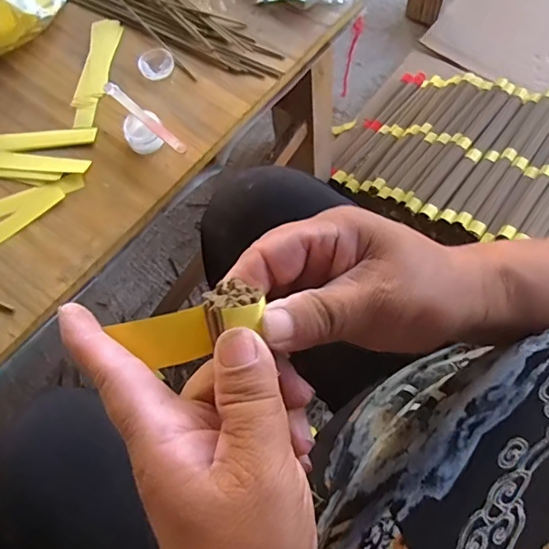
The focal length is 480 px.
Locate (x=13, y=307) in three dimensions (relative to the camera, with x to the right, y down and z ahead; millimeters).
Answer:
(-224, 28, 422)

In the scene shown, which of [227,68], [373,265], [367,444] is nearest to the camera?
[373,265]

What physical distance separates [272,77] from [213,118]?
0.256ft

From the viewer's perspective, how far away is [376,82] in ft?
3.387

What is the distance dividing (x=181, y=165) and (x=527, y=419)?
0.378 m

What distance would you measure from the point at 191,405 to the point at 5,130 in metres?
0.445

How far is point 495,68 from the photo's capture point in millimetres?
1024

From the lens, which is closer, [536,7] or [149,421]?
[149,421]

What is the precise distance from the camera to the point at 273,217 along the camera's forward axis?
413 mm

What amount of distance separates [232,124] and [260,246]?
0.322 metres

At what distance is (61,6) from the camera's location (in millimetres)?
552

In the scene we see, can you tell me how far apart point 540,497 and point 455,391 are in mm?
82

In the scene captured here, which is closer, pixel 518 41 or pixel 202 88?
pixel 202 88

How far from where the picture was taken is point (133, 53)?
1.739 ft

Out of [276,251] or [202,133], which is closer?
[276,251]

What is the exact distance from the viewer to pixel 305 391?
0.201 m

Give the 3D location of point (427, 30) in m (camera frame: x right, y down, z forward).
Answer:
(0.343, -0.548, 1.057)

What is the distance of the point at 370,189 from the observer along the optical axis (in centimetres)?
80.8

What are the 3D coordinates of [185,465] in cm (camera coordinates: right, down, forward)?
(-2.9, 6.2, 15.9)

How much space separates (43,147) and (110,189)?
0.089 meters

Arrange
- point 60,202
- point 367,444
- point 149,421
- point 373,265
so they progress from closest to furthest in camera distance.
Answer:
point 149,421 < point 373,265 < point 367,444 < point 60,202

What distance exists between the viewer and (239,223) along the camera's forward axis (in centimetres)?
41.8

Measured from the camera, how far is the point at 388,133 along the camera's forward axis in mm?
894
